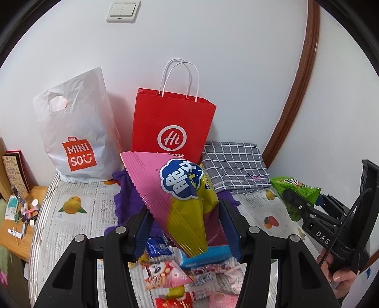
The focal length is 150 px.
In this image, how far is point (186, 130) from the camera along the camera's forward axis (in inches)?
16.00

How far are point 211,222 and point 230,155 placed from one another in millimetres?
524

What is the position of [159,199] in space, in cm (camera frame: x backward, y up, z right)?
(-9.5, -2.3, -1.9)

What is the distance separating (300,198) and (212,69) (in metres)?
0.45

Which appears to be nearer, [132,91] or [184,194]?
[184,194]

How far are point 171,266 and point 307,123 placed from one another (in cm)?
77.8

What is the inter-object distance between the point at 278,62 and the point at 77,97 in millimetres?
730

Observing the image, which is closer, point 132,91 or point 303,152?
point 132,91

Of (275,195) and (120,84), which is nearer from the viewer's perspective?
(120,84)

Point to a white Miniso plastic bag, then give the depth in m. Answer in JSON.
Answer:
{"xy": [75, 132], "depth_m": 0.266}

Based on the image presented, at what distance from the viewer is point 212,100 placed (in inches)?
19.15

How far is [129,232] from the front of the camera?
0.07m

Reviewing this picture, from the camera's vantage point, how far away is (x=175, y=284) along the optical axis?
207 millimetres

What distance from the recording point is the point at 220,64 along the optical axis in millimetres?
400

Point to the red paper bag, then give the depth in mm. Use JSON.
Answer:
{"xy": [172, 125], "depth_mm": 385}

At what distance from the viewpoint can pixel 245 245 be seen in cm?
6.6

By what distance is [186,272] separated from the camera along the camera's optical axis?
0.805 feet

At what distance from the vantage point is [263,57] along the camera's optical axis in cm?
40.3

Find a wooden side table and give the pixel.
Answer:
(8,238)

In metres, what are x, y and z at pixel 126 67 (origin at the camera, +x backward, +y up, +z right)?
(-0.331, 0.284, -0.178)
